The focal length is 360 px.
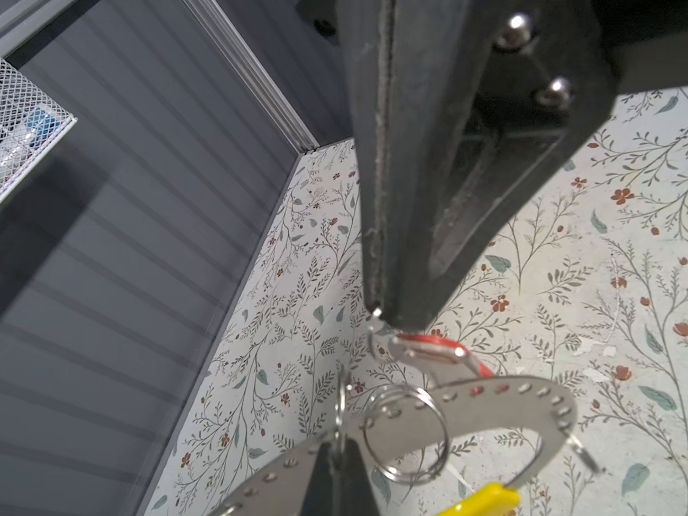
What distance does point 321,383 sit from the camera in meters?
0.46

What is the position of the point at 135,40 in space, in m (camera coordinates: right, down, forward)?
(-0.345, -0.336, 0.579)

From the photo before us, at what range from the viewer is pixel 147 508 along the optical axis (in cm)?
49.9

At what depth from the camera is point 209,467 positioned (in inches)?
18.95

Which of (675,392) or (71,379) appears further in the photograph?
(71,379)

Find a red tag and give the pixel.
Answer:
(434, 349)

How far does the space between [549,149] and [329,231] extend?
53.4 cm

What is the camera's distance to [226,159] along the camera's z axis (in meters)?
0.71

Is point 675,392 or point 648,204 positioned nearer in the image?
point 675,392

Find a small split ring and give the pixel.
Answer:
(405,436)

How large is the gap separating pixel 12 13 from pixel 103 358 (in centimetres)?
43.6

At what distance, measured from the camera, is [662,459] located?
262mm

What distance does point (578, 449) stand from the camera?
28.3 cm

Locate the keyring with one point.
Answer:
(488, 403)

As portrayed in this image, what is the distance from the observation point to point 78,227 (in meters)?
0.50

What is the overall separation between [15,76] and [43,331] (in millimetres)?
288

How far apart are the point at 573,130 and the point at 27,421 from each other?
61.8 cm

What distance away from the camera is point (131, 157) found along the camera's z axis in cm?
56.4

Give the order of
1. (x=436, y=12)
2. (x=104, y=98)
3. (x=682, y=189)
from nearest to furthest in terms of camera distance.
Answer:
(x=436, y=12), (x=682, y=189), (x=104, y=98)

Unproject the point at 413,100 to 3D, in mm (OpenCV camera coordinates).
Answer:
(14, -30, 73)
